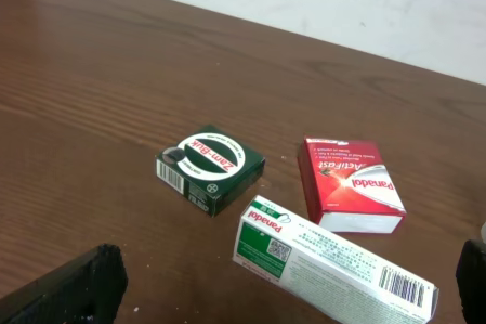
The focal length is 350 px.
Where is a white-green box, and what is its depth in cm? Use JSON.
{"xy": [358, 287], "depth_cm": 20.0}
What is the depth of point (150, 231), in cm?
25.5
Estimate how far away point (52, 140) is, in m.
0.304
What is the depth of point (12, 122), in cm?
31.1
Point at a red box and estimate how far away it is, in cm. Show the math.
Position in the image: (351, 195)
Endpoints: (303, 184), (394, 187)
Apparent size = sqrt((394 - 303)^2 + (187 - 184)^2) = 91 px
Actual size ≈ 7.7 cm
Depth = focal length * actual size / apparent size = 350 * 7.7 / 91 = 29.6 cm
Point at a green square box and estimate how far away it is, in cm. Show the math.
Position in the image: (209, 167)
Endpoints: (180, 143), (242, 191)
Apparent size = sqrt((242 - 180)^2 + (191 - 143)^2) = 78 px
Actual size ≈ 6.5 cm
Depth = focal length * actual size / apparent size = 350 * 6.5 / 78 = 29.2 cm
